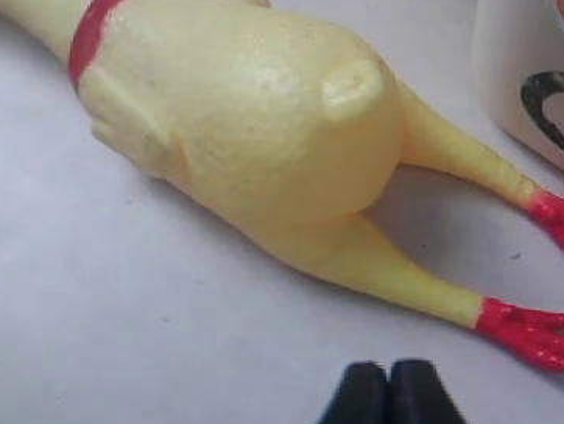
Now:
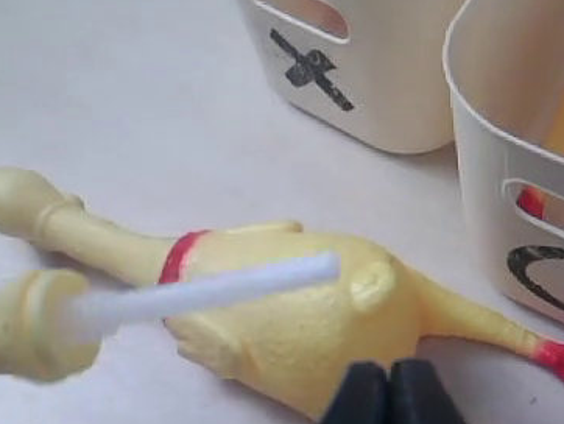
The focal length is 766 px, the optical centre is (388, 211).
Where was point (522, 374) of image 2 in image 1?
[509, 226]
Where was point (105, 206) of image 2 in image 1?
out of view
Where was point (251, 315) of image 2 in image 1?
[190, 102]
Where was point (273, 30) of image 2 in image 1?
out of view
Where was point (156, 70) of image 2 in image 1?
out of view
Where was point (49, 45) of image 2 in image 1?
out of view
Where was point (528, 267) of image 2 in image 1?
[547, 99]
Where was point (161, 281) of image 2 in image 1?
[76, 38]
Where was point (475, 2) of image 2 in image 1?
out of view
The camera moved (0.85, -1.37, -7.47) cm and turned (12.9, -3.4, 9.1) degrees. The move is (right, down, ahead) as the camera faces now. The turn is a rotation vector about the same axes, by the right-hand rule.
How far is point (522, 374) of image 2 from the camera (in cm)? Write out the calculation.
In image 1: (509, 226)
Lens distortion: small
With the camera's turn undone = (509, 226) rotated by (-12.9, 3.4, -9.1) degrees = (575, 379)
Shift in x = 575 − 522 = 53 px
Pixels from centre = 575 − 388 = 187 px
Depth = (focal length × move right − pixels from centre × move ahead) ÷ shift = (766 × 0.85 − 187 × (-7.47)) ÷ 53 = (651.1 − (-1396.89)) ÷ 53 = 2047.99 ÷ 53 = 38.6 cm
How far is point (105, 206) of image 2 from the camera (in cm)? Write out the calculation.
In image 1: out of view, so can't triangulate
Depth by eye ≈ 47.6 cm
